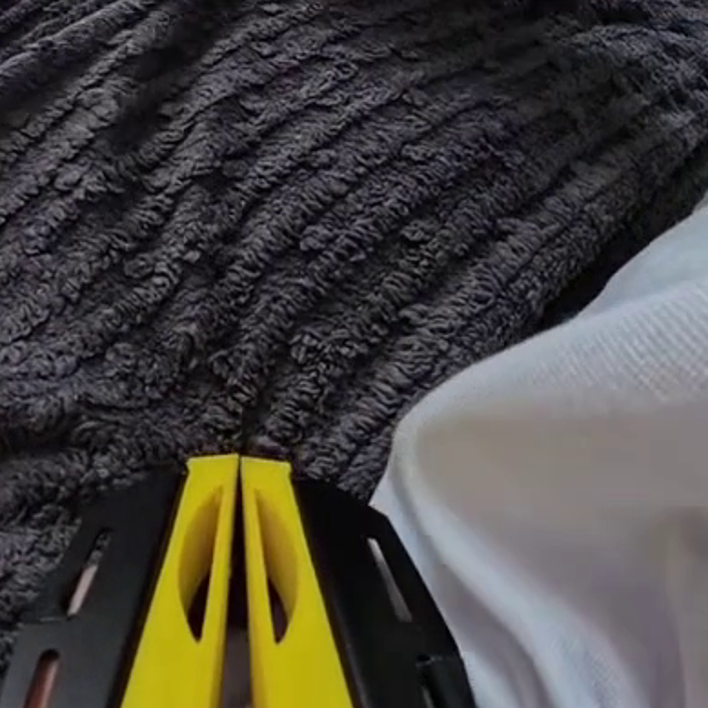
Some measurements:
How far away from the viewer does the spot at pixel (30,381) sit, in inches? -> 6.1 inches
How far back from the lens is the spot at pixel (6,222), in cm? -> 17.0 centimetres
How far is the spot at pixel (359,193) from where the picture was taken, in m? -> 0.195 metres
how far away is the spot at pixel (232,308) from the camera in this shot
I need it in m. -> 0.178 metres
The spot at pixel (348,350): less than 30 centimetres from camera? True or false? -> True
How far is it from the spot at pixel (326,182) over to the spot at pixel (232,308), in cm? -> 6.2 centimetres
